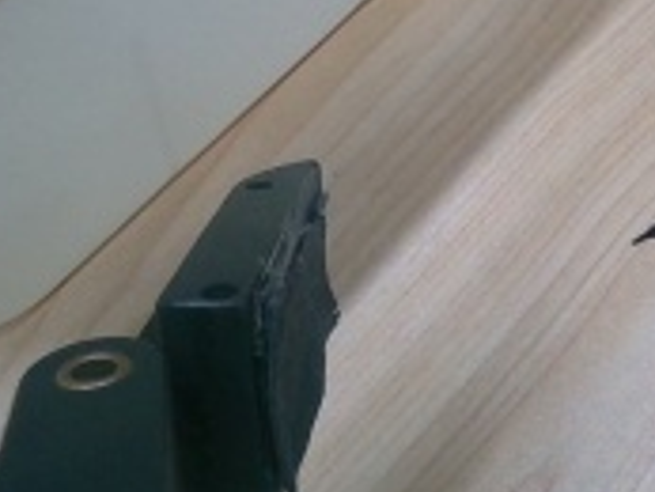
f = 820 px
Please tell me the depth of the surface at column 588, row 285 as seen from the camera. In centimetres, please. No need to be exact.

Around 16 centimetres.

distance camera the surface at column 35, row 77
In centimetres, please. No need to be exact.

The surface at column 35, row 77 sits about 11 centimetres away.

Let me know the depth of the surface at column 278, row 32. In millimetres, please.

Approximately 157 millimetres.

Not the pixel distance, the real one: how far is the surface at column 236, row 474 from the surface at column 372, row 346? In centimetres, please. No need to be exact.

Close to 7 centimetres.

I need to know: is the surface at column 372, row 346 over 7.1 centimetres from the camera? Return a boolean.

true

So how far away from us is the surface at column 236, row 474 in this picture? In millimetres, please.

I'd say 82 millimetres.

